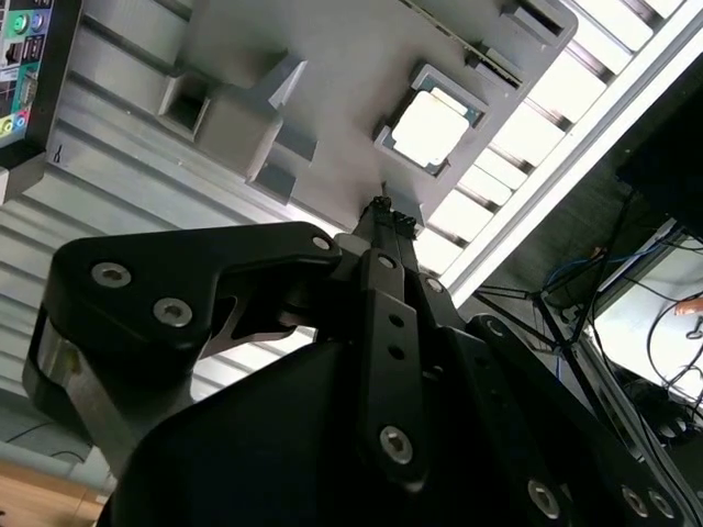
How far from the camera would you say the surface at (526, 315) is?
138.4 cm
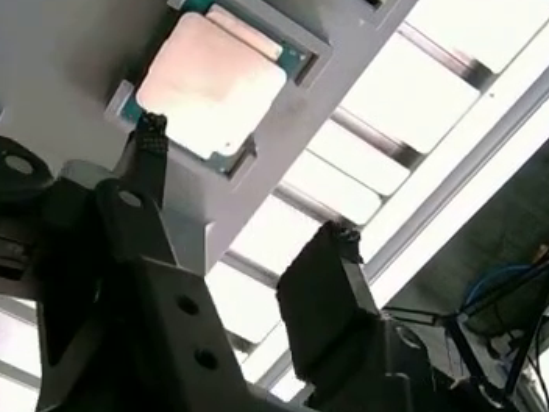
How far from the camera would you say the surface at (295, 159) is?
25.3 cm
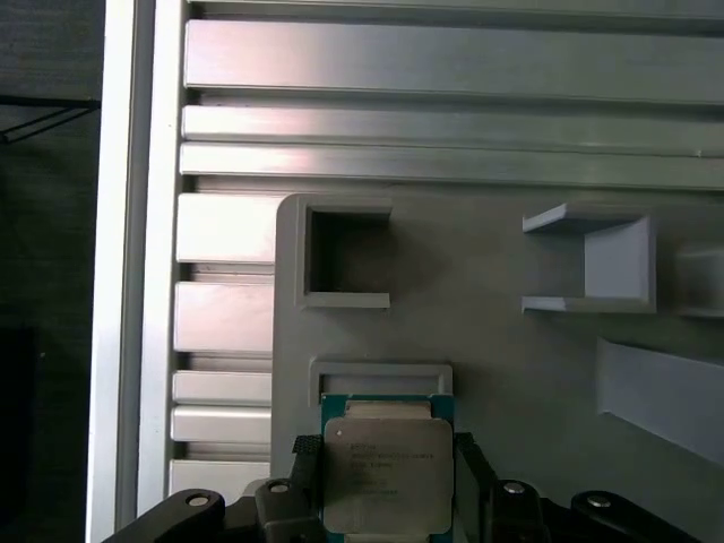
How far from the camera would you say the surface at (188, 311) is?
20.1 cm
